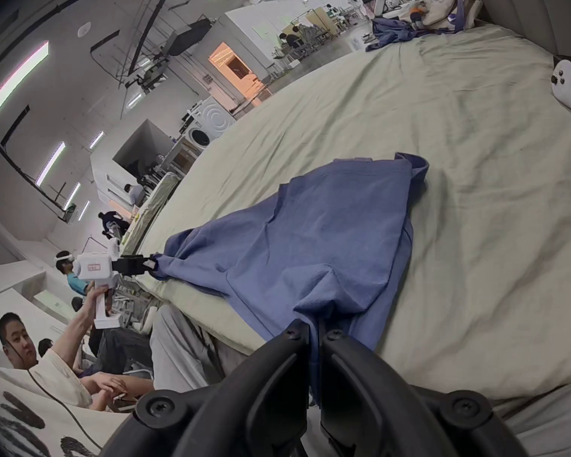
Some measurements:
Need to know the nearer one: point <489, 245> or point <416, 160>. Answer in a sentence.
The nearer to the camera, of point <489, 245> and point <416, 160>, is point <489, 245>.

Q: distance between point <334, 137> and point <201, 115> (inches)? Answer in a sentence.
The actual distance between point <334, 137> and point <201, 115> is close to 130 inches.

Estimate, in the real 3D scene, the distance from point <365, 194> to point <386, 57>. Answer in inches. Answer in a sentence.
Going straight from point <365, 194> to point <386, 57> covers 24 inches.

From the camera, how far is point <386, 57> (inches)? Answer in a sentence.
In this image, the depth of point <386, 57> is roughly 18 inches.

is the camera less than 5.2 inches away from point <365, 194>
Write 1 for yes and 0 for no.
0

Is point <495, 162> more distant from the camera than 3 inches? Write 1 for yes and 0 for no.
1

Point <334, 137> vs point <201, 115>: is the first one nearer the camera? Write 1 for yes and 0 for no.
1

